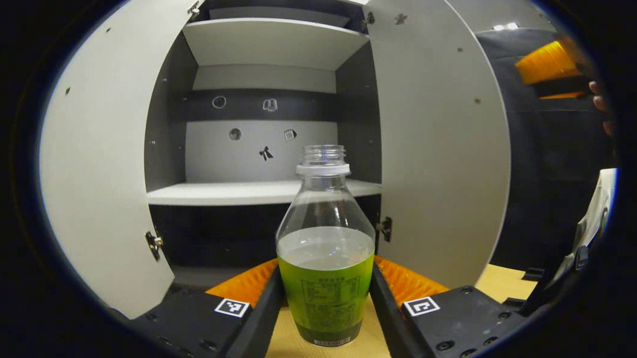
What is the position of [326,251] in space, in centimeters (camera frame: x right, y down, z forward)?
(0.4, 4.4, 9.8)

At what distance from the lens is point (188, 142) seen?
48.1cm

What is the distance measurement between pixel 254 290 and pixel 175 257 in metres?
0.417

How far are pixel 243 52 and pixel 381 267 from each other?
0.650m

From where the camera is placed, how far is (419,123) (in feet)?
0.896

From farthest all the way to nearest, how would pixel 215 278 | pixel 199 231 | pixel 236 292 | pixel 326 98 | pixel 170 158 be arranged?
pixel 326 98 > pixel 199 231 > pixel 170 158 > pixel 215 278 > pixel 236 292

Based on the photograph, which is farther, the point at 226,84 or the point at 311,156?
the point at 226,84

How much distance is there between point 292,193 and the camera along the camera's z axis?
328 mm

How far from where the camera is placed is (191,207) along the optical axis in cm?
46.4

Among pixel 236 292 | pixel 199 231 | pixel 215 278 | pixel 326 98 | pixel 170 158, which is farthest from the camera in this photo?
pixel 326 98

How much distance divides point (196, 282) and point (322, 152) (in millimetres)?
380

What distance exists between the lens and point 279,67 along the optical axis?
549mm

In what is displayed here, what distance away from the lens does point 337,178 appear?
0.362 feet

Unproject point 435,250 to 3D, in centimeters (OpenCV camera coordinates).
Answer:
(18.4, 13.3, 24.7)

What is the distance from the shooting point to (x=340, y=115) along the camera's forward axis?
596 mm

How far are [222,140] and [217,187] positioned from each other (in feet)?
0.676

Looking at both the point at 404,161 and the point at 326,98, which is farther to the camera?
the point at 326,98

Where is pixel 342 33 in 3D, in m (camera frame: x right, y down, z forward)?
(0.058, -0.431, 0.368)

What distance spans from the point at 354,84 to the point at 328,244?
1.735 ft

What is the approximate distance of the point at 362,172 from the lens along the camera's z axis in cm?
48.9

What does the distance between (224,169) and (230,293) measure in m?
0.510

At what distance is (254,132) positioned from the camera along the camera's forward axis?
21.53 inches

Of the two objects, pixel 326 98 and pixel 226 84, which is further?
pixel 326 98
